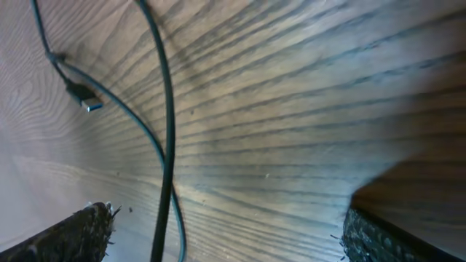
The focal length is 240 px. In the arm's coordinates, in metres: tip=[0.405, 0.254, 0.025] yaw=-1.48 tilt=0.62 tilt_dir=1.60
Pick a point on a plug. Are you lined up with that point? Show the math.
Plug: pixel (83, 94)
Where the gripper would land, going straight down: (268, 178)
Gap right in the picture ≈ -0.177 m
Gap up in the picture ≈ 0.018 m
Picture right, in the arm's axes = (cos(yaw), sin(yaw)) = (cos(-1.48), sin(-1.48)) = (0.091, -0.996)
Picture up, in the arm's axes = (-sin(yaw), cos(yaw)) = (0.996, 0.091)
Move = gap right * picture right + gap up * picture up = -0.177 * (0.091, -0.996) + 0.018 * (0.996, 0.091) = (0.002, 0.178) m
Goal = tip + move = (0.405, 0.254) + (0.002, 0.178) = (0.407, 0.432) m
Distance to move = sqrt(0.002^2 + 0.178^2) = 0.178 m
Lined up (within 0.02 m)? 0.178 >= 0.02, so no
